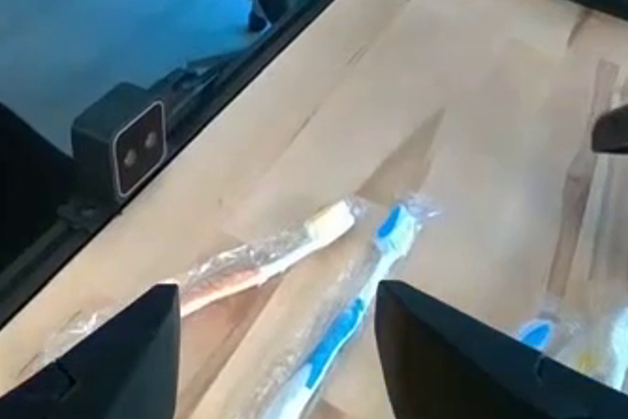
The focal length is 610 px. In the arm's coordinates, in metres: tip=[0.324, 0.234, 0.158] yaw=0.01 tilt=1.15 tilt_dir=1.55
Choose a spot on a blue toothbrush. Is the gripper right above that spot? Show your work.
Blue toothbrush: pixel (395, 233)
Spot straight below the gripper: below the image
Error right in the image ≈ 0.089 m
Error up in the image ≈ 0.155 m
Image right, in the arm's axes = (cos(yaw), sin(yaw)) = (cos(0.01), sin(0.01)) = (1.000, 0.010)
Image up, in the arm's axes = (-sin(yaw), cos(yaw)) = (-0.010, 1.000)
Move = error right × image right + error up × image up = 0.089 × (1.000, 0.010) + 0.155 × (-0.010, 1.000) = (0.087, 0.156) m
Goal = tip + move = (0.324, 0.234) + (0.087, 0.156) = (0.411, 0.390) m
Length of the move = √(0.087² + 0.156²) = 0.179 m
Lined up (within 0.02 m)? 0.179 ≥ 0.02, so no
